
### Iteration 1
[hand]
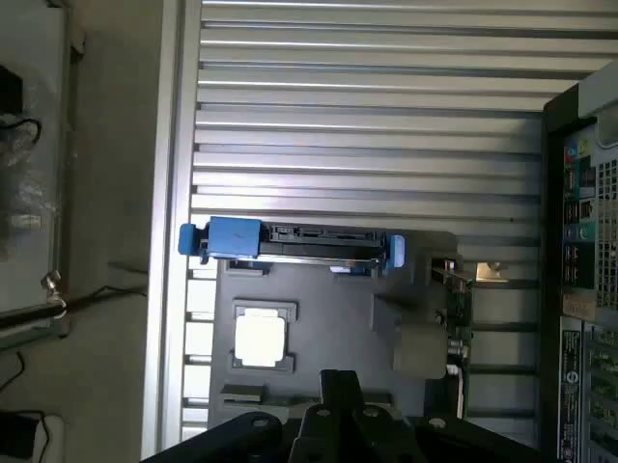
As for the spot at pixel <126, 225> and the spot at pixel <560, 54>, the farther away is the spot at pixel <126, 225>.
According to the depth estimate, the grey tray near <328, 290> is 35cm from the camera.
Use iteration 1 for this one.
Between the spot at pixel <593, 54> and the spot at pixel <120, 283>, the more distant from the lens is the spot at pixel <120, 283>.

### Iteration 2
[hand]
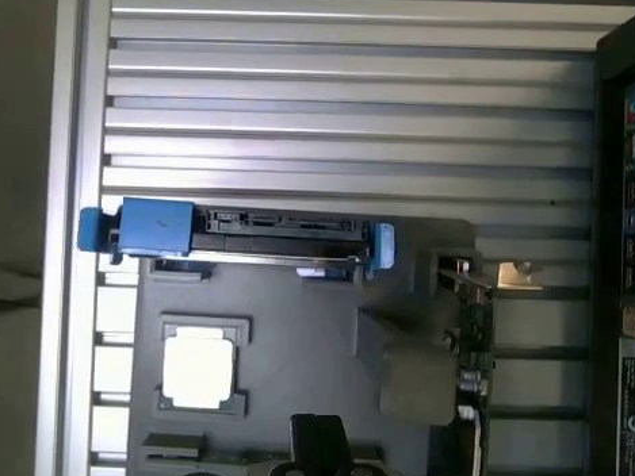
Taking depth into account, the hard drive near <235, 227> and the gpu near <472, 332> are 16cm apart.
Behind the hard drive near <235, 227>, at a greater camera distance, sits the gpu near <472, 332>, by 10cm.
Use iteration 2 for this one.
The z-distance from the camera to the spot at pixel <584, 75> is 37cm.
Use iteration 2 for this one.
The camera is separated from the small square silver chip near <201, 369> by 33cm.
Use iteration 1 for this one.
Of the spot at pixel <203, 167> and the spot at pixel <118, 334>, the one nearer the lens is the spot at pixel <203, 167>.
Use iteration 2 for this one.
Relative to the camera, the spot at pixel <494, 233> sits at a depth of 36cm.
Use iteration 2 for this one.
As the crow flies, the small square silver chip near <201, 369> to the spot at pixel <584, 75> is 32cm.
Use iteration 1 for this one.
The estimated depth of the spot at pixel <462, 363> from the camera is 27cm.
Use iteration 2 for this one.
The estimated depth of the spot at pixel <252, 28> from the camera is 36cm.
